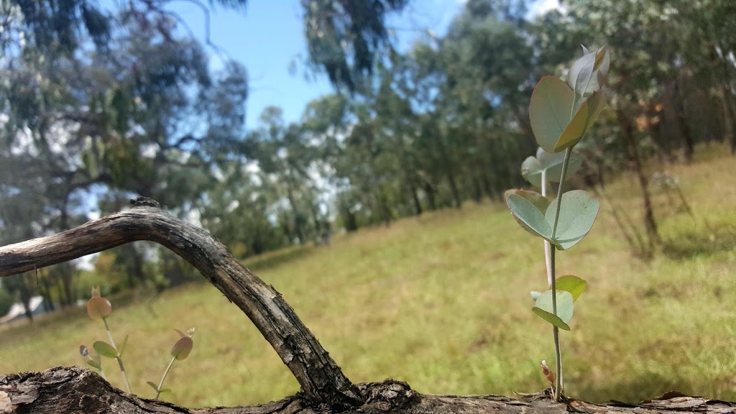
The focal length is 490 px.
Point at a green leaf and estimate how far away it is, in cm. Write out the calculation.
Pixel: (550, 111)
Edge pixels: (547, 151), (553, 77)
Size in the image = sqrt((553 - 547)**2 + (151 - 77)**2) = 74 px
Physical size ~ 3.2 cm
Distance from the camera = focal length * physical size / size in the image = 490 * 3.2 / 74 = 21.2 cm
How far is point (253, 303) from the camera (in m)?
0.28
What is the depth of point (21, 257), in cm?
28.2
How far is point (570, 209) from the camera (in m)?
0.22
